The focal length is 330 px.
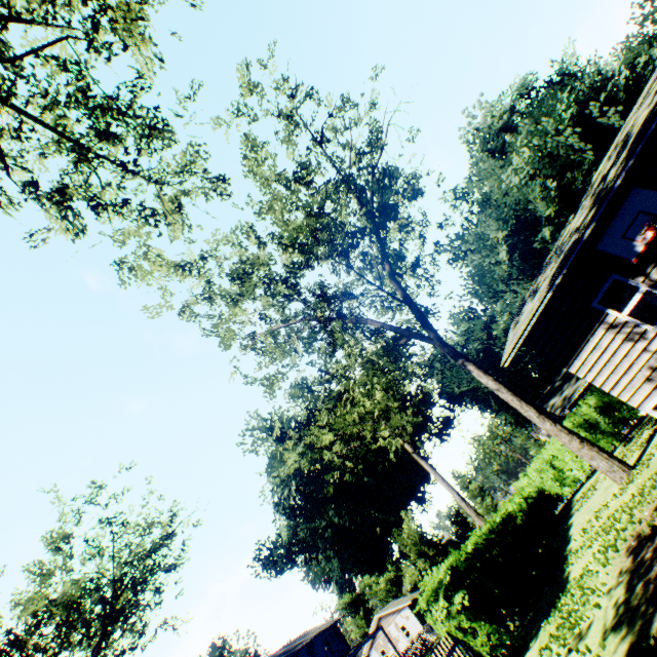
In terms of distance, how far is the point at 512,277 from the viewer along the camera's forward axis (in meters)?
28.5

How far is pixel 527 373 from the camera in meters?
59.5

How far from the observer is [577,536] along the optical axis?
1189 centimetres

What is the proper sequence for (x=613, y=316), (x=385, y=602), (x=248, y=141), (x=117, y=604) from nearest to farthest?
(x=613, y=316)
(x=248, y=141)
(x=117, y=604)
(x=385, y=602)

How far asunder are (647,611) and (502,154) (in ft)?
142

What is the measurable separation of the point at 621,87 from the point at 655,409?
26579mm

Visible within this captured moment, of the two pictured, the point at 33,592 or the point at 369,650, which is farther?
the point at 369,650

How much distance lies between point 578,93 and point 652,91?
22.8m

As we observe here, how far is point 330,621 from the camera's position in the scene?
3909 cm

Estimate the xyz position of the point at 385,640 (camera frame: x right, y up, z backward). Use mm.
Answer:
(8260, -45169, -47625)

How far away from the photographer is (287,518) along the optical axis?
126ft

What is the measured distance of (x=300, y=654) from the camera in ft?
111

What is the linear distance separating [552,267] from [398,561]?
2426 inches

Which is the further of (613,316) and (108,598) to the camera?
(108,598)

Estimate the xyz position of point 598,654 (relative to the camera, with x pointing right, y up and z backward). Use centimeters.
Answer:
(388, -467, -471)

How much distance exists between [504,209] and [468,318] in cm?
2871

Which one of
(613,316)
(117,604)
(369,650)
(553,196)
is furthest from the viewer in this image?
(369,650)

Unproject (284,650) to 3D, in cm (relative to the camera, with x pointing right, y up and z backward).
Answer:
(-469, -3463, -3534)

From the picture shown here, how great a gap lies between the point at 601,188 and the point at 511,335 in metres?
5.33

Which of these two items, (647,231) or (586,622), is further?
(647,231)

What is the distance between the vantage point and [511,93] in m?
34.9

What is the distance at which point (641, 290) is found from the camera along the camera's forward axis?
356 inches

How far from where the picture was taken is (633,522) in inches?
297
